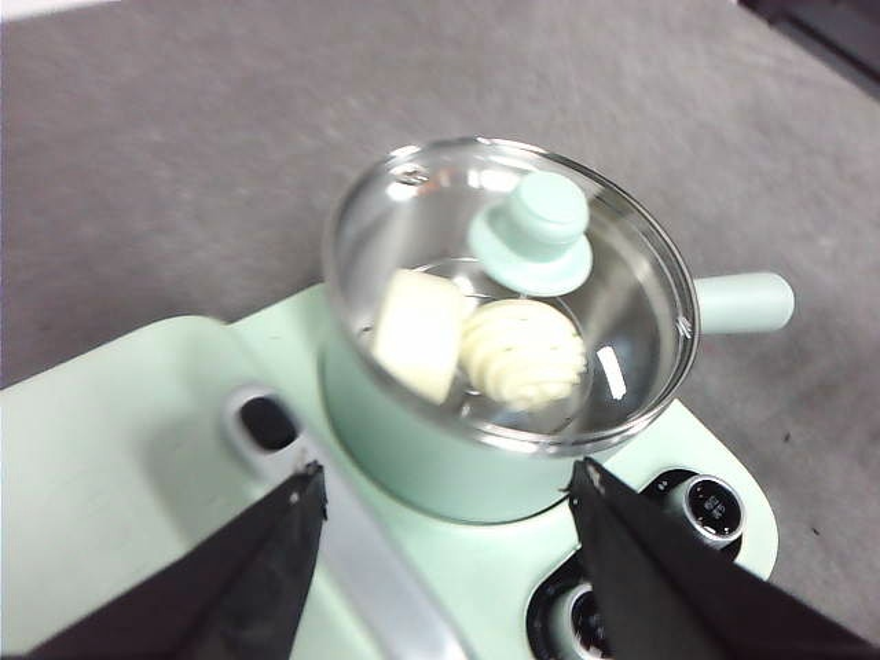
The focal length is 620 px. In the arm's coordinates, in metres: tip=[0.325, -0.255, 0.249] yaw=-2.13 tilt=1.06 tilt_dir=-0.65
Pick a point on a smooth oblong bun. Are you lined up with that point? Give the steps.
Smooth oblong bun: at (415, 332)
Going straight down, the gripper lands at: (407, 612)
Error right in the image ≈ -0.001 m
Error up in the image ≈ 0.110 m
Image right, in the arm's axes = (cos(yaw), sin(yaw)) = (cos(-2.13), sin(-2.13)) = (-0.531, -0.848)
Image up, in the arm's axes = (-sin(yaw), cos(yaw)) = (0.848, -0.531)
Move = error right × image right + error up × image up = -0.001 × (-0.531, -0.848) + 0.110 × (0.848, -0.531) = (0.094, -0.058) m
Goal = tip + move = (0.325, -0.255) + (0.094, -0.058) = (0.419, -0.313) m
Distance to move = √(0.094² + (-0.058)²) = 0.110 m
Lined up (within 0.02 m)? 0.110 ≥ 0.02, so no
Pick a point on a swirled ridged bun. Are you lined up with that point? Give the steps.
Swirled ridged bun: at (523, 352)
Going straight down, the gripper lands at: (407, 612)
Error right in the image ≈ 0.047 m
Error up in the image ≈ 0.110 m
Image right, in the arm's axes = (cos(yaw), sin(yaw)) = (cos(-2.13), sin(-2.13)) = (-0.531, -0.848)
Image up, in the arm's axes = (-sin(yaw), cos(yaw)) = (0.848, -0.531)
Move = error right × image right + error up × image up = 0.047 × (-0.531, -0.848) + 0.110 × (0.848, -0.531) = (0.068, -0.098) m
Goal = tip + move = (0.325, -0.255) + (0.068, -0.098) = (0.393, -0.353) m
Distance to move = √(0.068² + (-0.098)²) = 0.119 m
Lined up (within 0.02 m)? 0.119 ≥ 0.02, so no
